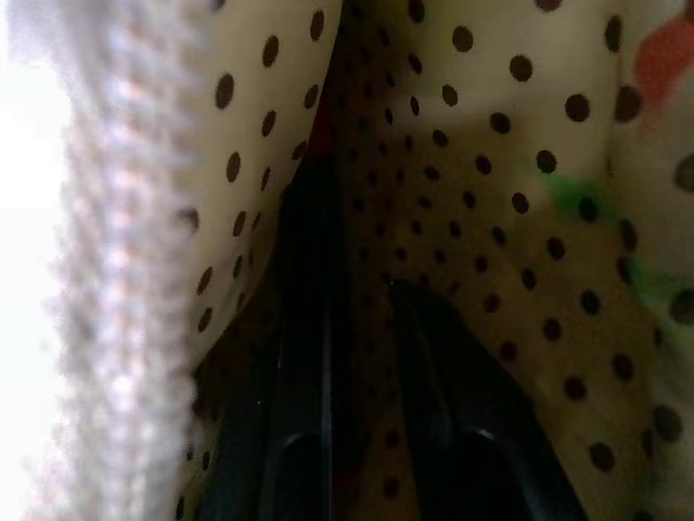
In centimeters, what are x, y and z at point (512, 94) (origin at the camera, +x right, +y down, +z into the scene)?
(3.1, -3.0, 7.6)

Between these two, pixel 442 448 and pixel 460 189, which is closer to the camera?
pixel 442 448

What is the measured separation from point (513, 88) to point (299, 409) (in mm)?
65

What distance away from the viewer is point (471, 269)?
94 mm

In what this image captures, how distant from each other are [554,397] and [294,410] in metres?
0.045

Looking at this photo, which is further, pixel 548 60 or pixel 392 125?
pixel 392 125

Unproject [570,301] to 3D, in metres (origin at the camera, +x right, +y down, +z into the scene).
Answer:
(0.040, 0.007, 0.074)

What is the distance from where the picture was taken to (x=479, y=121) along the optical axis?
8.3cm

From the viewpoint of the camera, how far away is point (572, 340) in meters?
0.074

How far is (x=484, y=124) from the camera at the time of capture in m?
0.083

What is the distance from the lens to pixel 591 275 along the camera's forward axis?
2.76 inches

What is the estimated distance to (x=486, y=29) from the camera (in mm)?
75

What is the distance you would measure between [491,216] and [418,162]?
2.3 centimetres

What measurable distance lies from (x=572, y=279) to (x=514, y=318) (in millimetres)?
14

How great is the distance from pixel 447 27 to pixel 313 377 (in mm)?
69

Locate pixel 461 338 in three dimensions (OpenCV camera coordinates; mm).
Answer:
(23, 14, 80)

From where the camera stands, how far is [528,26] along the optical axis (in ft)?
0.229

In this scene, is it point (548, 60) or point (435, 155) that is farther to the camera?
point (435, 155)

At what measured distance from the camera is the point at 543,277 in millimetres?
80

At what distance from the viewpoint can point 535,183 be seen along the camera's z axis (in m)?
0.078
